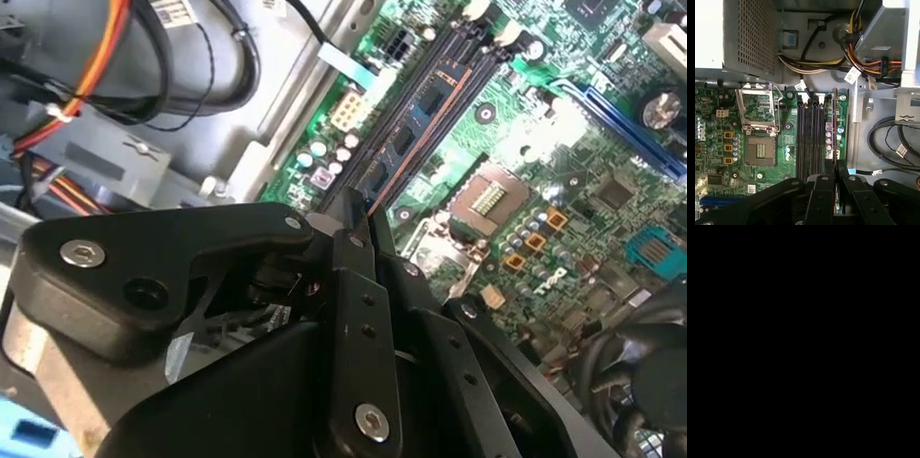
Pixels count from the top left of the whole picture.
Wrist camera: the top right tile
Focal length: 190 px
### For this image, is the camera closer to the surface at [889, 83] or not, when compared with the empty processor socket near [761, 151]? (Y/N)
Y.

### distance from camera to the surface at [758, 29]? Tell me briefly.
The surface at [758, 29] lies at roughly 167mm from the camera.

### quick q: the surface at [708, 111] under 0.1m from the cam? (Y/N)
N.

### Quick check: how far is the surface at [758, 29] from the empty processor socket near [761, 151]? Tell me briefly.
From the surface at [758, 29] to the empty processor socket near [761, 151] it is 163mm.

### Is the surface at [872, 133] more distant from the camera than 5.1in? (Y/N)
Y.

